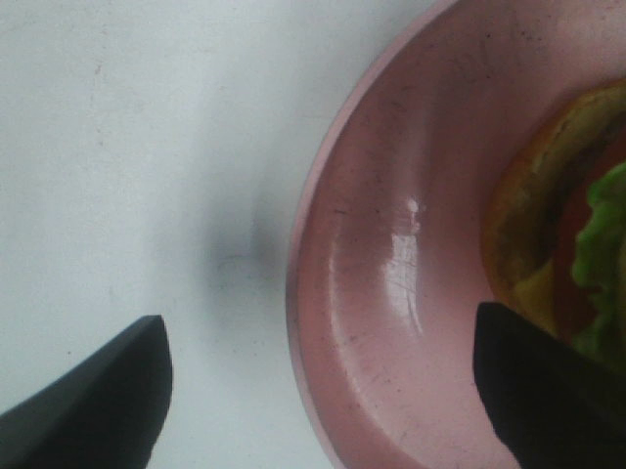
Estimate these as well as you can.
* **the pink plate at [392, 294] left-right relation to gripper:** Right
* **fingertip plane to the pink plate at [392, 294]:** 3.6 cm
